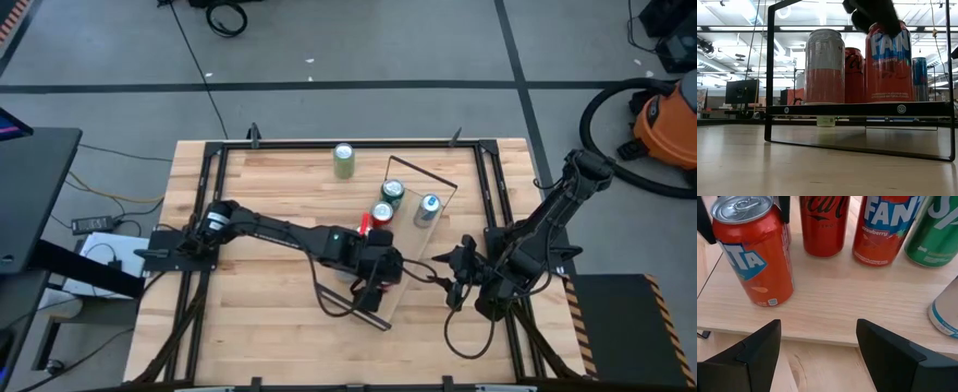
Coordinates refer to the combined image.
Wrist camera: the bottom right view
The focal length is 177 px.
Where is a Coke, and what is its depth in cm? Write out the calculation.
Location: (821, 223)
Edge pixels: (802, 226), (846, 226)
Span in pixels = 846 - 802 = 44 px
Actual span ≈ 6.0 cm
Distance = focal length × actual span / span in pixels = 177 × 6.0 / 44 = 24.1 cm
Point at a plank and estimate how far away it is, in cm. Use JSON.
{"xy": [849, 309], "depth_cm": 22.2}
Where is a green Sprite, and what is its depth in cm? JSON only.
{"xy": [942, 228], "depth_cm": 20.3}
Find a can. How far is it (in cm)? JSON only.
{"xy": [754, 256], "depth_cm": 15.7}
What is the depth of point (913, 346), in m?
0.069
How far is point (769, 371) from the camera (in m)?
0.082
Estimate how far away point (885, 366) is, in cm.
7.6
